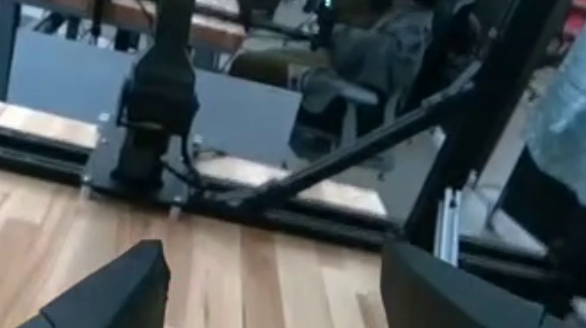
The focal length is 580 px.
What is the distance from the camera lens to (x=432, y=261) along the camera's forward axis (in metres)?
0.098

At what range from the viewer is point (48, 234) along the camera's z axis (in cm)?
57.0

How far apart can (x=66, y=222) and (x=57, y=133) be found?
7.57 inches

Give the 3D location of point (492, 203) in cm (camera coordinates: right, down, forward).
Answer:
(107.1, 21.3, 324.9)

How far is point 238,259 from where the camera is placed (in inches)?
25.26

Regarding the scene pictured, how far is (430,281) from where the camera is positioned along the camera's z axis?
0.292 feet

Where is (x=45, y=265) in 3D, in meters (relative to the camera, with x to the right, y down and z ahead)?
(-0.238, 0.097, 0.528)

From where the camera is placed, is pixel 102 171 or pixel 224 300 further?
pixel 102 171

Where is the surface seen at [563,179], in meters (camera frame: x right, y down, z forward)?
(1.205, 0.073, 2.721)

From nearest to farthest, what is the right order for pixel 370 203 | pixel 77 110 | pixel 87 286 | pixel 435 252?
pixel 87 286 → pixel 435 252 → pixel 370 203 → pixel 77 110

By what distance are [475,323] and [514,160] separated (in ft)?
10.914

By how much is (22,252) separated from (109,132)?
26.3 cm

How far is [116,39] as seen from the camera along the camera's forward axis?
163.6 centimetres

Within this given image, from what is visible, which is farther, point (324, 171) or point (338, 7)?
point (324, 171)

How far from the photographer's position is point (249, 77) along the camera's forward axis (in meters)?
1.860

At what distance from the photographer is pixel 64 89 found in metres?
1.582

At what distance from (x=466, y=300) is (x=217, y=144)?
5.389 ft

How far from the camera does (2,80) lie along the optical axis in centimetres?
169.9

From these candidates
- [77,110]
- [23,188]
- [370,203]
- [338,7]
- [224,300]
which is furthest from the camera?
[77,110]

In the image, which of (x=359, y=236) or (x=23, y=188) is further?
(x=359, y=236)

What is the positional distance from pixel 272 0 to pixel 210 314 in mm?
339

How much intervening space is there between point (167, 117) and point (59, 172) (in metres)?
0.151

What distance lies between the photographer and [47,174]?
2.155ft
